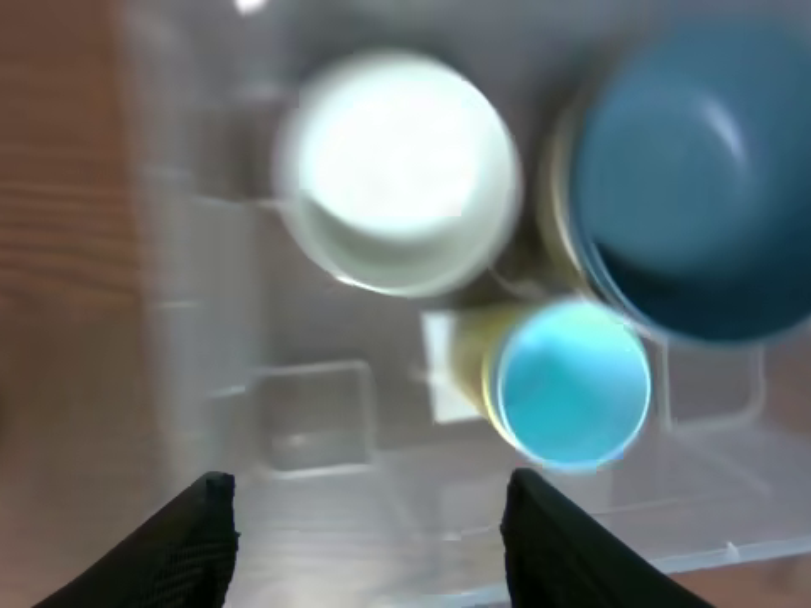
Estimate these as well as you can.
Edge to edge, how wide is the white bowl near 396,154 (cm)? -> Around 12.9 centimetres, I'd say.
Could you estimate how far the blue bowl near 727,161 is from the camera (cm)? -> It's 33.6 centimetres away.
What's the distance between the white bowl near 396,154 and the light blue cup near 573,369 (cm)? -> Somewhere around 15.7 centimetres.
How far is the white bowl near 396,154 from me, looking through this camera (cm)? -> Somewhere near 32.2 centimetres.
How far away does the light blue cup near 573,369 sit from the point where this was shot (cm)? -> It's about 29.5 centimetres away.
